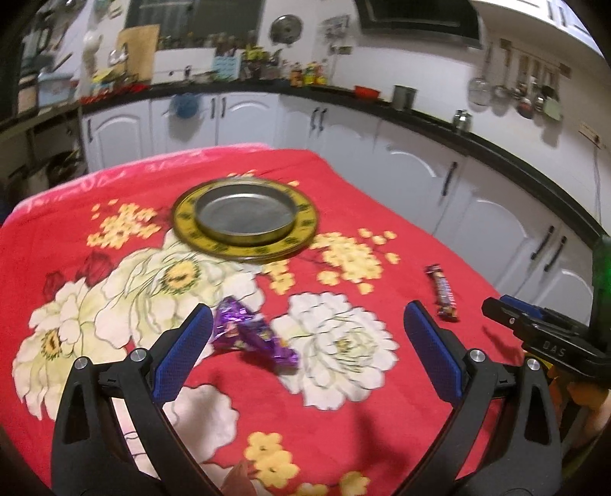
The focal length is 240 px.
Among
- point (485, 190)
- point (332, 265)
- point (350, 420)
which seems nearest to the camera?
point (350, 420)

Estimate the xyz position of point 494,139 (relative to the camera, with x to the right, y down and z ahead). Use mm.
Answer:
(986, -540, 838)

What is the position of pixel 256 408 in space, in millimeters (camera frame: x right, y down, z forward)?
(-34, 115, 132)

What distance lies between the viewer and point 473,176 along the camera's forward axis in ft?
1.96

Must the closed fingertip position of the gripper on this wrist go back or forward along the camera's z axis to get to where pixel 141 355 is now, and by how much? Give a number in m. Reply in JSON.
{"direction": "back", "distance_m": 0.068}

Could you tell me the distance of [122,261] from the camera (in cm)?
19.4

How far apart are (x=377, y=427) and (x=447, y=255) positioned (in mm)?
279

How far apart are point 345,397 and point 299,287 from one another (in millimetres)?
115

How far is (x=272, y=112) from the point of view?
1372 mm

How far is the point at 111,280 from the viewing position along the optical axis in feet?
0.57

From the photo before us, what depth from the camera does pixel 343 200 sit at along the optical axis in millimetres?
383

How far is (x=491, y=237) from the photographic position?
23.30 inches

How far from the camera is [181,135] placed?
1135mm

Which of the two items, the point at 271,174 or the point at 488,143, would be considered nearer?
the point at 271,174

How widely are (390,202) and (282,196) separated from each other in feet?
2.30

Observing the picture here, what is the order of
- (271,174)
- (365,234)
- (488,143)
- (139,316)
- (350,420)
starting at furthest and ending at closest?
(488,143) → (271,174) → (365,234) → (139,316) → (350,420)

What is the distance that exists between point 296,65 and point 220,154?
1.73m

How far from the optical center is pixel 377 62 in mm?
1231

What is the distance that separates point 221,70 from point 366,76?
3.679 ft

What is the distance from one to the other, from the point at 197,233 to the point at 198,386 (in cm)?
17.5

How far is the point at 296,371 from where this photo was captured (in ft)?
0.52

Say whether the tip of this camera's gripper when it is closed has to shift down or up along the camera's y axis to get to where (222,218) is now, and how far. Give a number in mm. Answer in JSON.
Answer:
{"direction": "up", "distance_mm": 67}

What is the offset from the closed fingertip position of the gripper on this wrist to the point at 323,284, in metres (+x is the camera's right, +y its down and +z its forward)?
(0.019, 0.008, 0.109)

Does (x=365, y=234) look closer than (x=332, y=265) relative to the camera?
No

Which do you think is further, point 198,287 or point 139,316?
point 198,287

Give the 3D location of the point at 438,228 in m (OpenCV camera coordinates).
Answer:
(0.487, -0.053, 0.761)

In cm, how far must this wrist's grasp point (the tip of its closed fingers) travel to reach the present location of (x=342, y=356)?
8.1
